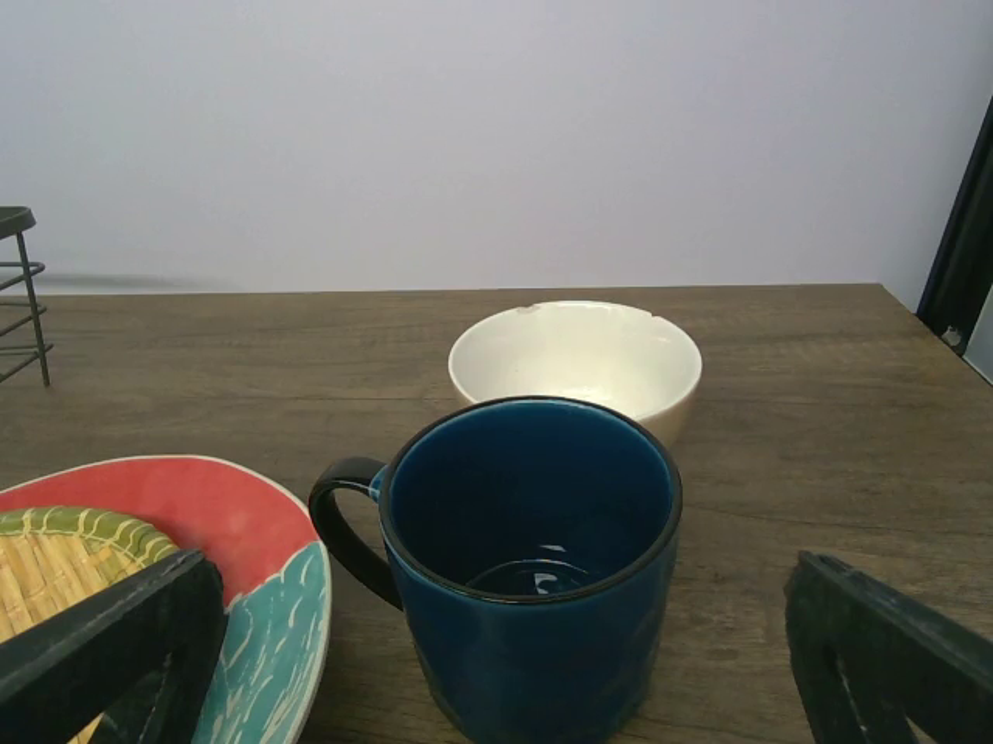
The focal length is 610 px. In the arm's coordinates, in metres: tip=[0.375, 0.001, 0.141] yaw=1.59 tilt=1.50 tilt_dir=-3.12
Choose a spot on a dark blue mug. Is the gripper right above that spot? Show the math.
Dark blue mug: pixel (529, 510)
Where the gripper would land: below the image
Gap right in the image ≈ 0.006 m
Gap up in the image ≈ 0.113 m
Image right, in the arm's axes = (cos(yaw), sin(yaw)) = (cos(1.59), sin(1.59)) = (-0.019, 1.000)
Image up, in the arm's axes = (-sin(yaw), cos(yaw)) = (-1.000, -0.019)
Move = gap right × image right + gap up × image up = 0.006 × (-0.019, 1.000) + 0.113 × (-1.000, -0.019) = (-0.113, 0.004) m
New position = tip + move = (0.375, 0.001) + (-0.113, 0.004) = (0.262, 0.005) m
Distance to move = √((-0.113)² + 0.004²) = 0.113 m
Lined up (within 0.02 m)? 0.113 ≥ 0.02, so no
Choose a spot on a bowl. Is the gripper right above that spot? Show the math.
Bowl: pixel (618, 357)
Where the gripper would land: below the image
Gap right in the image ≈ 0.058 m
Gap up in the image ≈ 0.225 m
Image right, in the arm's axes = (cos(yaw), sin(yaw)) = (cos(1.59), sin(1.59)) = (-0.019, 1.000)
Image up, in the arm's axes = (-sin(yaw), cos(yaw)) = (-1.000, -0.019)
Move = gap right × image right + gap up × image up = 0.058 × (-0.019, 1.000) + 0.225 × (-1.000, -0.019) = (-0.226, 0.054) m
New position = tip + move = (0.375, 0.001) + (-0.226, 0.054) = (0.149, 0.055) m
Distance to move = √((-0.226)² + 0.054²) = 0.232 m
Lined up (within 0.02 m)? 0.232 ≥ 0.02, so no
